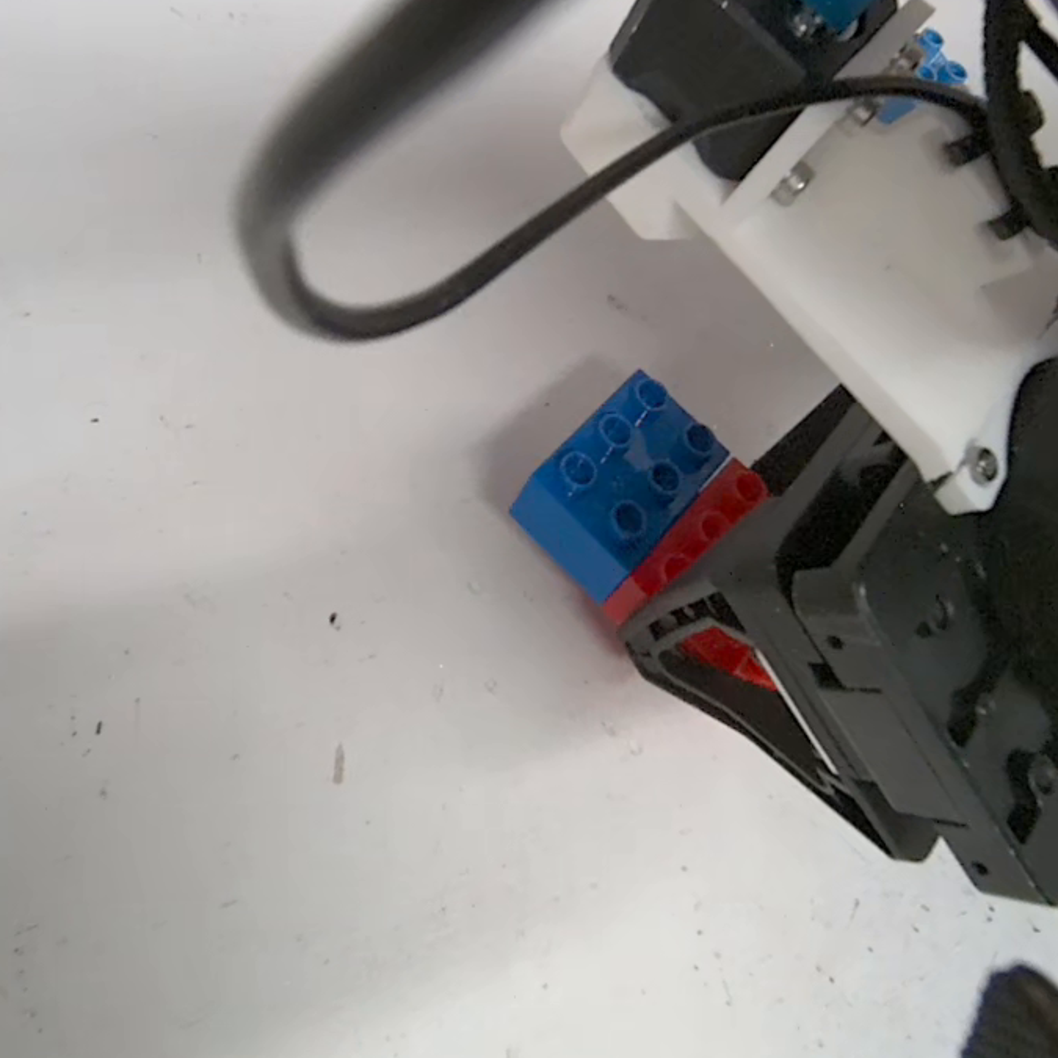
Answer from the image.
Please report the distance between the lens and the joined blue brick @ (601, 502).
Depth: 26.8 centimeters.
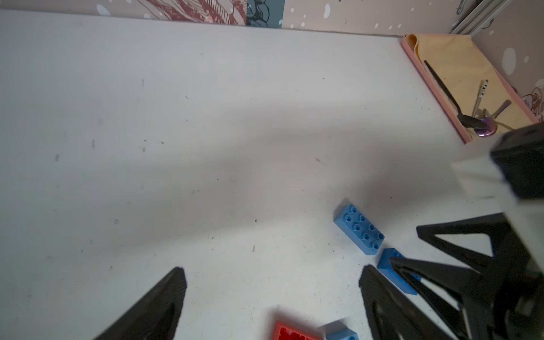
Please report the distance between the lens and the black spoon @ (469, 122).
Depth: 41.1 centimeters.
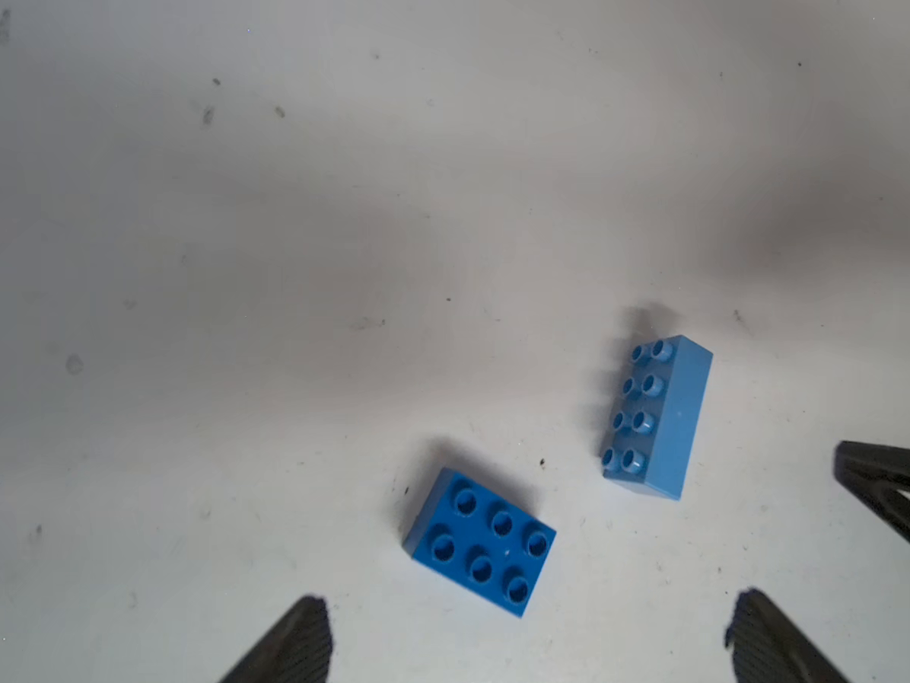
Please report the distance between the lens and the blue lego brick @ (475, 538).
Depth: 18.6 centimeters.
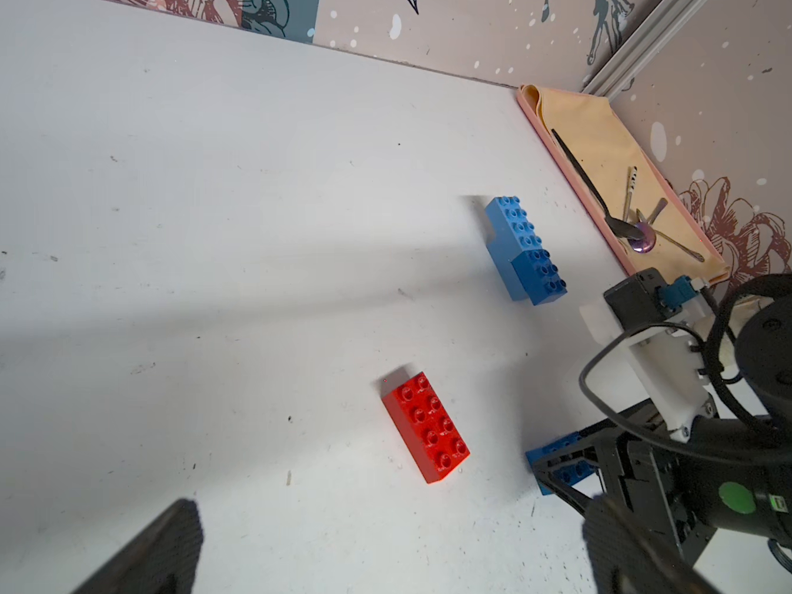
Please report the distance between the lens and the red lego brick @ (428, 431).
Depth: 27.4 centimeters.
